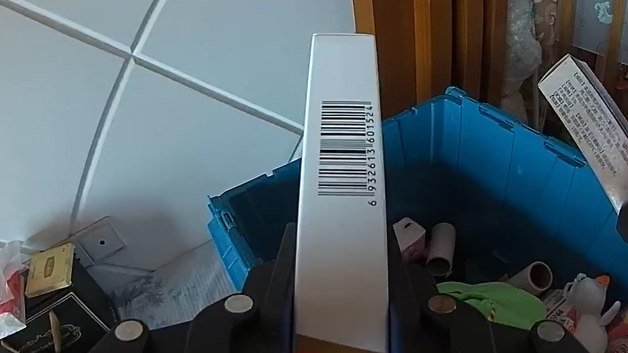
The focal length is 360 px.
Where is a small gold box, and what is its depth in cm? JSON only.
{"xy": [52, 269], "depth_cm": 45.5}
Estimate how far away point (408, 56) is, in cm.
77.3
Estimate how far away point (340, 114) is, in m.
0.126
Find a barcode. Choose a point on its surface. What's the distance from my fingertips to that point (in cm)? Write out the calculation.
Where the fingertips would meet: pixel (335, 238), depth ≈ 13.1 cm
Barcode: pixel (344, 147), depth ≈ 11.9 cm
Ahead = object depth − fingertip depth = 11.9 − 13.1 = -1.2 cm
Right of the fingertips ≈ 0.3 cm
Down from the fingertips ≈ -3.3 cm
Total distance = √(ahead² + right² + down²) = √((-1.2)² + 0.3² + (-3.3)²) = 3.5 cm
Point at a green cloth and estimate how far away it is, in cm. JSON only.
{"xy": [491, 302], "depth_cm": 38.1}
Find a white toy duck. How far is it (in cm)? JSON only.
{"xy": [594, 305], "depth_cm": 33.9}
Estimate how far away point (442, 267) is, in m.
0.564
